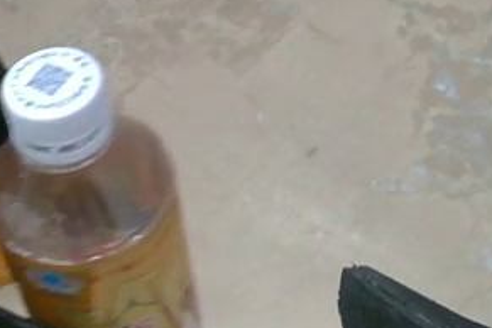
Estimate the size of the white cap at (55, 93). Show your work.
Actual size ≈ 3.6 cm
Opposite edges: (45, 49), (72, 166)
Size in pixels = √((72 - 45)² + (166 - 49)²) = 120 px
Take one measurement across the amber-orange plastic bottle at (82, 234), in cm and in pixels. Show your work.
Actual size ≈ 5.9 cm
Opposite edges: (11, 264), (177, 196)
Size in pixels = √((177 - 11)² + (264 - 196)²) = 179 px
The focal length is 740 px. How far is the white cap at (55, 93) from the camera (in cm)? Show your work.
Depth = focal length × actual size / size in pixels = 740 × 3.6 / 120 = 22.2 cm
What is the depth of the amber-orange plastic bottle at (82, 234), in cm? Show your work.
Depth = focal length × actual size / size in pixels = 740 × 5.9 / 179 = 24.4 cm
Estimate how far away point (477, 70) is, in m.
0.538
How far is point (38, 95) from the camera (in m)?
0.211
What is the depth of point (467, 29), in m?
0.559
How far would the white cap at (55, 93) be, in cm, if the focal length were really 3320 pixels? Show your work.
Depth = focal length × actual size / size in pixels = 3320 × 3.6 / 120 = 99.6 cm
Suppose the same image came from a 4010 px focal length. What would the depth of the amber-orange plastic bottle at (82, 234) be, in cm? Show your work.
Depth = focal length × actual size / size in pixels = 4010 × 5.9 / 179 = 132.2 cm
